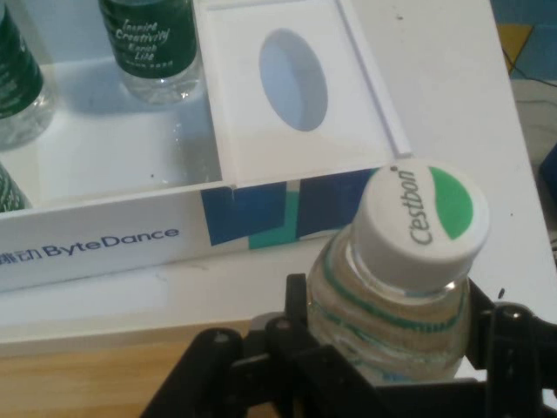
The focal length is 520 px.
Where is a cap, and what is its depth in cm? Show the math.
Pixel: (422, 218)
Endpoints: (398, 288), (444, 163)
Apparent size = sqrt((444 - 398)**2 + (288 - 163)**2) = 133 px
Physical size ~ 3.8 cm
Depth = focal length * physical size / apparent size = 520 * 3.8 / 133 = 14.9 cm
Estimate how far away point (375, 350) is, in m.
0.156
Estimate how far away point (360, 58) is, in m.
0.335
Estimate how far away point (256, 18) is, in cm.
35.5
